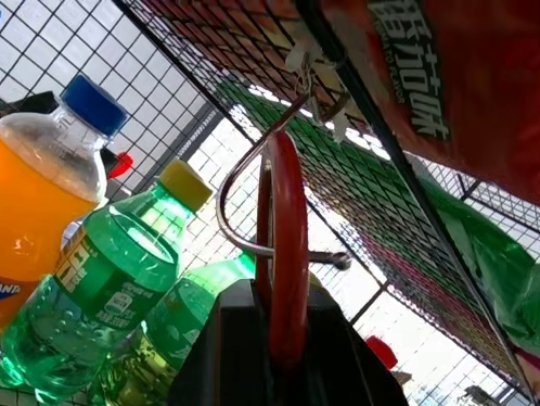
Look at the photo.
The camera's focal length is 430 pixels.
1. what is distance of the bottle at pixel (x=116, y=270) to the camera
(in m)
Around 0.225 m.
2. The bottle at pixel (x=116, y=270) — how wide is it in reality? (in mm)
That'd be about 56 mm.
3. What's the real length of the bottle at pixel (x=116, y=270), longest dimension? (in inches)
About 6.0 in, I think.
